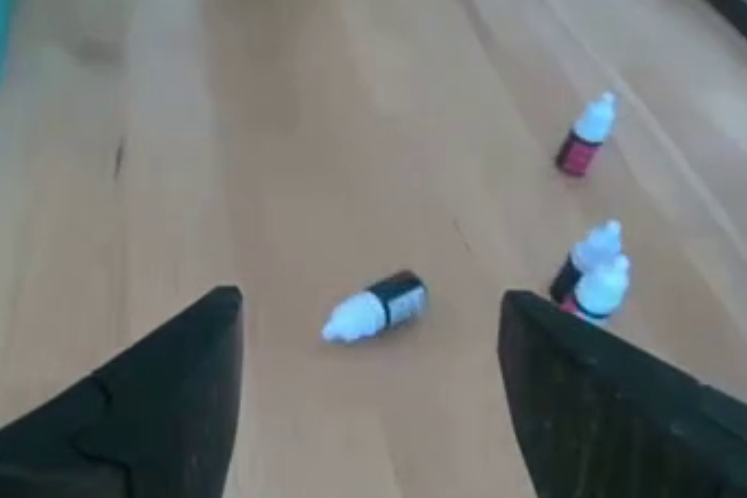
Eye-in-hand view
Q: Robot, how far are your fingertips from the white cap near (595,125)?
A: That's about 316mm.
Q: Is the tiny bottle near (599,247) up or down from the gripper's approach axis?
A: Move the gripper down.
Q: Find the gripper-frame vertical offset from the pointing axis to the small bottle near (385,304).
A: You'd move 84mm down.
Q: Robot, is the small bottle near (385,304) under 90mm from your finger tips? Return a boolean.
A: False
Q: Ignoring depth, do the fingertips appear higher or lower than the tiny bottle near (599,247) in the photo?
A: In the photo, the fingertips appear lower than the tiny bottle near (599,247).
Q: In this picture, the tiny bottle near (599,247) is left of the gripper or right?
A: That's right.
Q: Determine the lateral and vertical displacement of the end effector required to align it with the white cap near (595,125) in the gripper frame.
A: Move the gripper 148mm right and 35mm down.
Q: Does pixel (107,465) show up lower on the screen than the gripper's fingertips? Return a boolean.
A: True.
